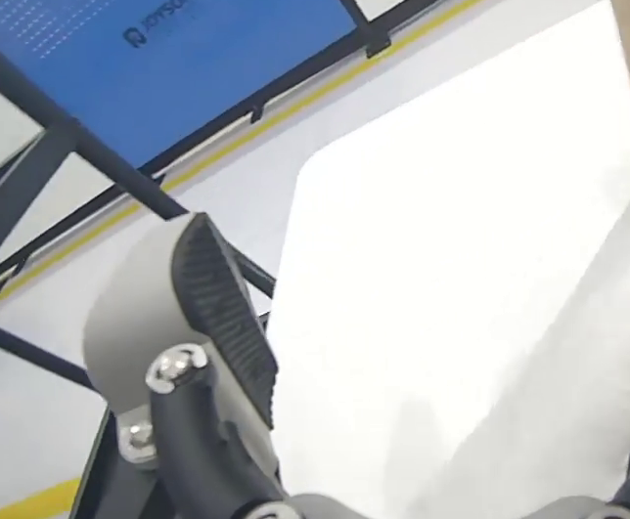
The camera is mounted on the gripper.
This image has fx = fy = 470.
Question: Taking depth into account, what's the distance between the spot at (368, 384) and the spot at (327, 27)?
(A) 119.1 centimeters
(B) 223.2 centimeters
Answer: B

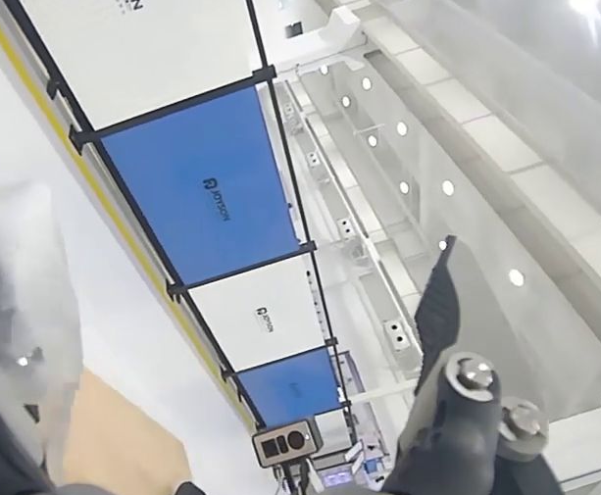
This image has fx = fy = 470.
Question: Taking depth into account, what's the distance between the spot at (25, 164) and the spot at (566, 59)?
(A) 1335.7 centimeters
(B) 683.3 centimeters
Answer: B

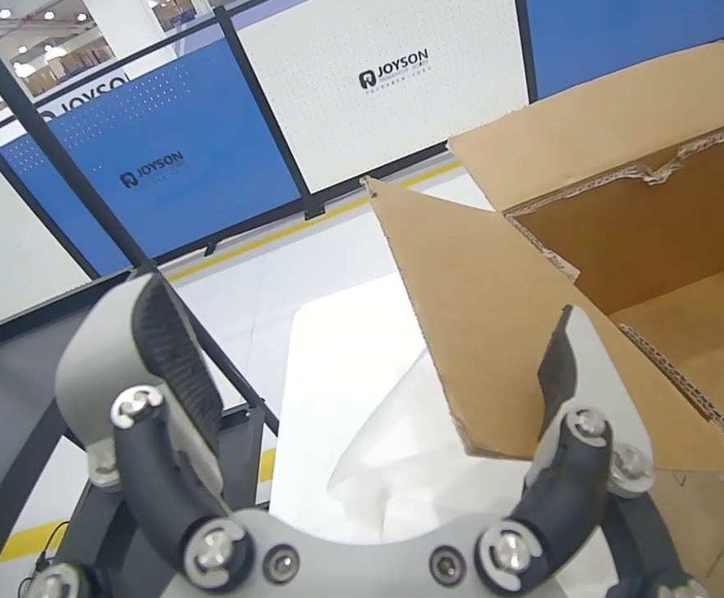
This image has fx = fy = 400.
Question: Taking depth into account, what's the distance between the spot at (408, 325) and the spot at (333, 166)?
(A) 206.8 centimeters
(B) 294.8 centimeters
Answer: A

